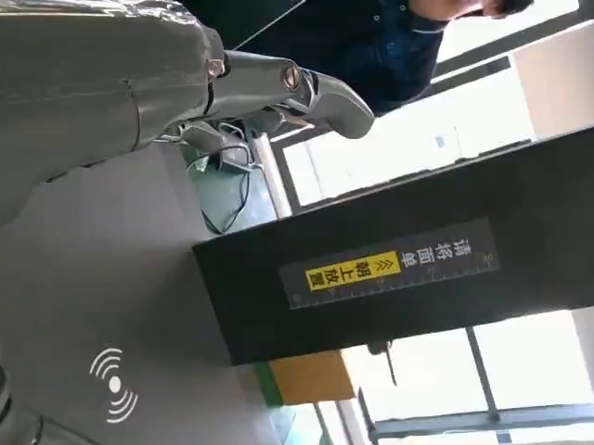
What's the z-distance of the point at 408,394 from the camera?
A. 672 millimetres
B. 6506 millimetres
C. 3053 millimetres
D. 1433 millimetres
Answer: C
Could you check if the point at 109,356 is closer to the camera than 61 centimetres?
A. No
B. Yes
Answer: B
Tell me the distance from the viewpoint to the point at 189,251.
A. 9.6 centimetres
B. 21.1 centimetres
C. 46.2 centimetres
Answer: C
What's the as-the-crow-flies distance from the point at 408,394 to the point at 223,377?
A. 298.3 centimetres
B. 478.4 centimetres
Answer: A
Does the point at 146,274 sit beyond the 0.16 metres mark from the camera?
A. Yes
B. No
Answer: A
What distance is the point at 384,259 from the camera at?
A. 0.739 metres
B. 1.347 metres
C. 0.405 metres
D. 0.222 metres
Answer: C
